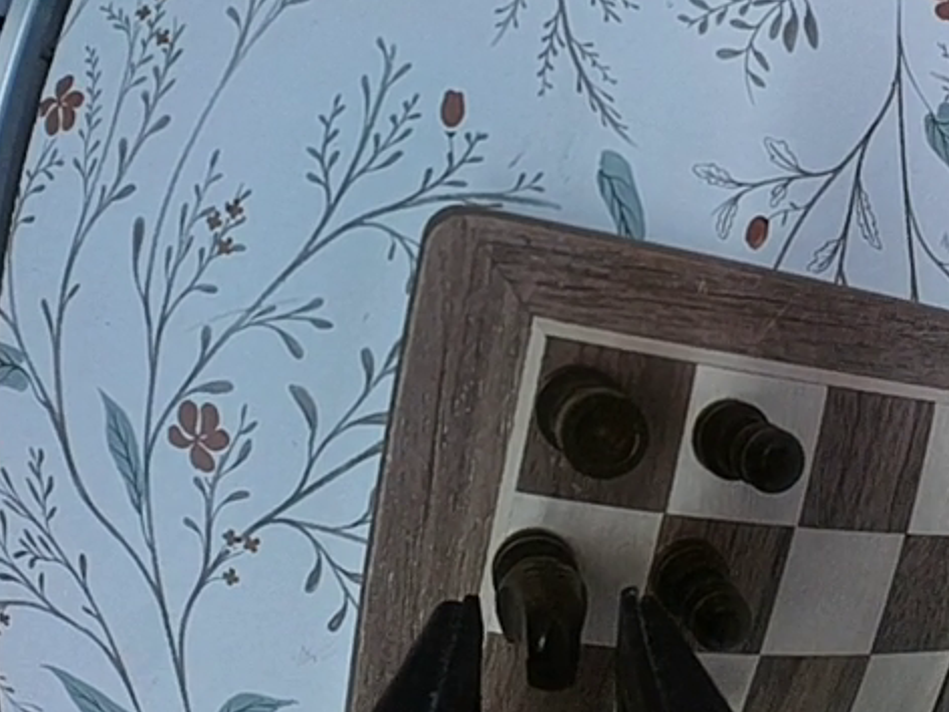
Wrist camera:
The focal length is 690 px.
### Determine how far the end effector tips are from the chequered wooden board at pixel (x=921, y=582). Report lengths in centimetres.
10 centimeters.

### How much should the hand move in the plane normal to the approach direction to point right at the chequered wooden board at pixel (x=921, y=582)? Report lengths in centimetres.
Right by 9 centimeters and down by 3 centimeters.

